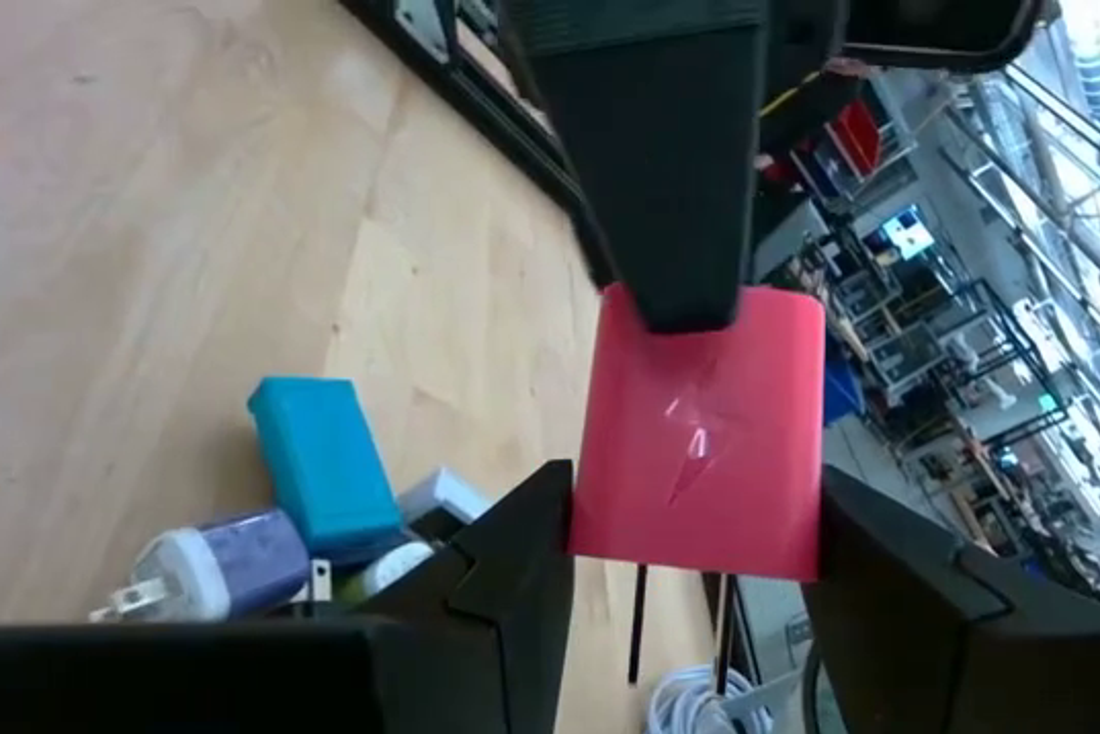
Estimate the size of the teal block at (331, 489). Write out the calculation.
True span ≈ 6.8 cm
Opposite edges: (291, 377), (356, 558)
Apparent span = √((356 - 291)² + (558 - 377)²) = 192 px
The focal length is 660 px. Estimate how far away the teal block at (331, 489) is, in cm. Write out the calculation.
Depth = focal length · true span / apparent span = 660 · 6.8 / 192 = 23.4 cm
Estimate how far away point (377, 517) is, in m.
0.227
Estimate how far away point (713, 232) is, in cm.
7.4
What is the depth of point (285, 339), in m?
0.278
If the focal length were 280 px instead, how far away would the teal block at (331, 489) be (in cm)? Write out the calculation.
Depth = focal length · true span / apparent span = 280 · 6.8 / 192 = 9.9 cm
